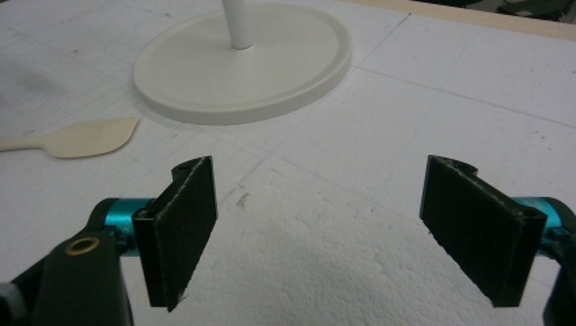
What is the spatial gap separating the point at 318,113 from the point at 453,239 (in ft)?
0.50

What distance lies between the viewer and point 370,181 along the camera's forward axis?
0.17 m

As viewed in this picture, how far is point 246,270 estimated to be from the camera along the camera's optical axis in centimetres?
14.5

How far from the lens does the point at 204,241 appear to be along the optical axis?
0.298 feet

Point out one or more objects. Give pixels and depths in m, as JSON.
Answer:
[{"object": "spatula blade", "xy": [82, 139], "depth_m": 0.226}]

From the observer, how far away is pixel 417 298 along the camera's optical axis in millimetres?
130

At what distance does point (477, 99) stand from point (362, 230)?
146 mm

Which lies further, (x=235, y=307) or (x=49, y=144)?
(x=49, y=144)

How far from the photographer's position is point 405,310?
12.7 cm

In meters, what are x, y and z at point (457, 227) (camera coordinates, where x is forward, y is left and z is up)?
(0.083, -0.048, -0.018)

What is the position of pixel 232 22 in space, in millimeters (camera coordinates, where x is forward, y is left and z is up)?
(262, 49, 125)

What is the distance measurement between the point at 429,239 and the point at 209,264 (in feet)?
0.37

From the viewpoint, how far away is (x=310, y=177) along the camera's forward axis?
0.595 feet

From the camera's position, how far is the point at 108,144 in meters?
0.22

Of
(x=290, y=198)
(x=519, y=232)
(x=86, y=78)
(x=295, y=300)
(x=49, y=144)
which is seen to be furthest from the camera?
(x=86, y=78)

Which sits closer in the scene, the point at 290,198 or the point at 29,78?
the point at 290,198

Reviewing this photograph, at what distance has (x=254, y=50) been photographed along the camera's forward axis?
0.27 metres

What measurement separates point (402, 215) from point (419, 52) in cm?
18.2
